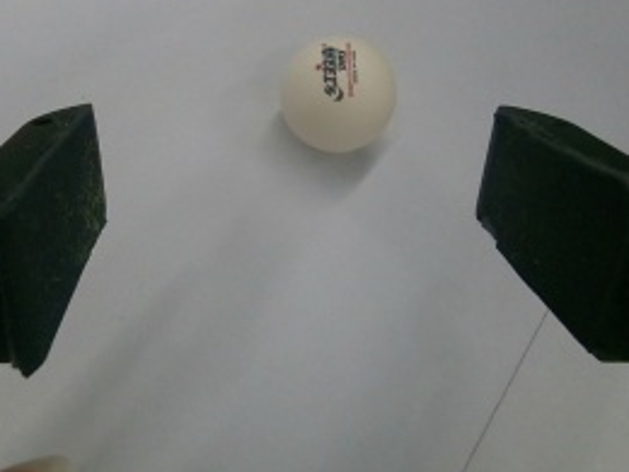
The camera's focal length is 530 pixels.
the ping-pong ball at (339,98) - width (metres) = 0.038
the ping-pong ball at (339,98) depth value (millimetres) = 164
